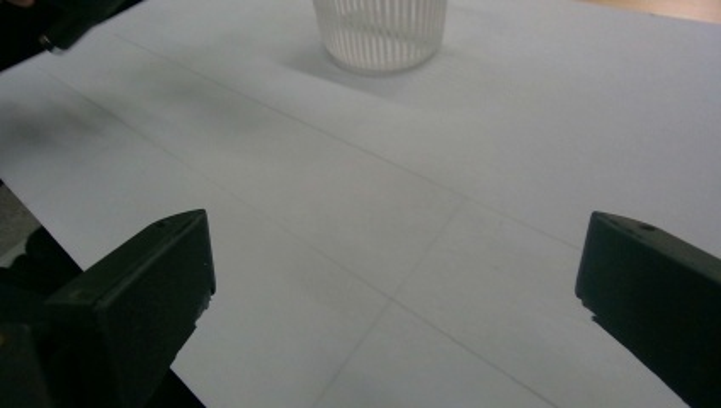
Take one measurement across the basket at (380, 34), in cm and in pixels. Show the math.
Real size: about 11.9 cm
Opposite edges: (320, 36), (442, 36)
Apparent size = 442 - 320 = 122 px
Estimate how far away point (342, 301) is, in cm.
22.8
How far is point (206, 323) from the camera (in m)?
0.230
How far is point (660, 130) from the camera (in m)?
0.276
